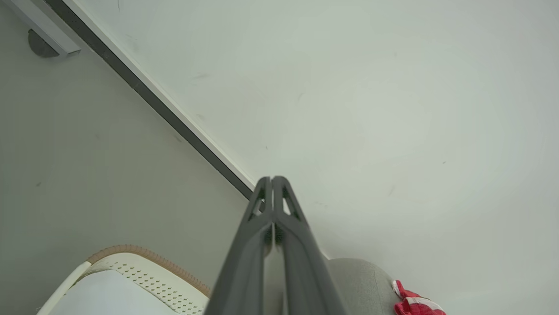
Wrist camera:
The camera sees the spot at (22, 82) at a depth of 44.2 centimeters.
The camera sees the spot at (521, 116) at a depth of 61.4 centimeters.
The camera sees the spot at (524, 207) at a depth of 76.2 centimeters.
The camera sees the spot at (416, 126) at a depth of 66.0 centimeters.
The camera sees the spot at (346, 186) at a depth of 79.6 centimeters.
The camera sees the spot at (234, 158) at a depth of 78.1 centimeters.
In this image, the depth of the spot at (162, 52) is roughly 61.5 centimeters.
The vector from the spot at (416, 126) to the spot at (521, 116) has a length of 25.5 centimeters.
